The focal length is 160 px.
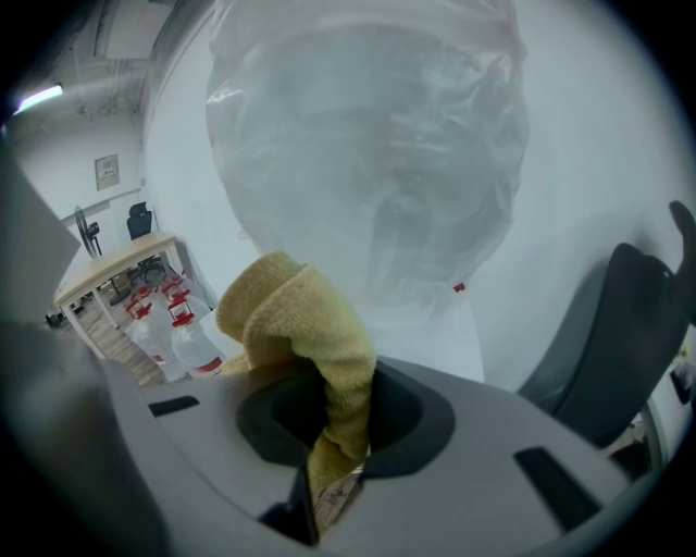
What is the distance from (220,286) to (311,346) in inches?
40.40

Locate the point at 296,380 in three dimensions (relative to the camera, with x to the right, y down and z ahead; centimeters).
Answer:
(-2.5, 4.9, 6.7)

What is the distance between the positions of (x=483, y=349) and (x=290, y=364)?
413mm

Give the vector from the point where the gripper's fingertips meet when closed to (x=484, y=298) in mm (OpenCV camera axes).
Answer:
(261, -9, 154)

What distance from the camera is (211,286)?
0.897 meters

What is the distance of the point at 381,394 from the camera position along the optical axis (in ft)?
0.253

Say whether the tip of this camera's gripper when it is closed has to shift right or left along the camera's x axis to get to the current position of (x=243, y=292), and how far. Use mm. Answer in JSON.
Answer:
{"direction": "left", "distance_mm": 46}

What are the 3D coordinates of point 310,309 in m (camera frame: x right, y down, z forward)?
(-0.018, 0.016, 0.073)

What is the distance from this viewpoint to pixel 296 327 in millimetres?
70

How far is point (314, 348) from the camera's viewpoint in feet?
0.241

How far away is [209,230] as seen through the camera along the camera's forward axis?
0.625 metres

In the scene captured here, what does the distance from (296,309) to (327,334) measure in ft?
0.060

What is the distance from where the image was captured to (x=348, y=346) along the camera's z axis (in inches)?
2.97

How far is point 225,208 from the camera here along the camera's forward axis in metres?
0.493

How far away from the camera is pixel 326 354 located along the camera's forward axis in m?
0.073

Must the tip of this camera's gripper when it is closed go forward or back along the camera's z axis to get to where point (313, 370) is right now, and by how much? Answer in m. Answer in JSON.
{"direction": "back", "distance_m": 0.030}

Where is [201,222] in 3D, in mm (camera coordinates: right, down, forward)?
(-744, -265, 642)

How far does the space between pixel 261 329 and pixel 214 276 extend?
1.030m

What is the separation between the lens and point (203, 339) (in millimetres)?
610

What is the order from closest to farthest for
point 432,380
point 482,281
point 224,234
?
1. point 432,380
2. point 482,281
3. point 224,234

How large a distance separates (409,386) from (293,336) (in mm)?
58

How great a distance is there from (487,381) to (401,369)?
471 millimetres

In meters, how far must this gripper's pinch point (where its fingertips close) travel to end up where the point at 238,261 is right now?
0.649

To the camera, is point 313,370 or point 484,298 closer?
point 313,370

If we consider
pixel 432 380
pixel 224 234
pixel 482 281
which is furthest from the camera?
pixel 224 234

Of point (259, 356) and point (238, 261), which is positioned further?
point (238, 261)

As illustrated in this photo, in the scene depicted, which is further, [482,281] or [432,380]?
[482,281]
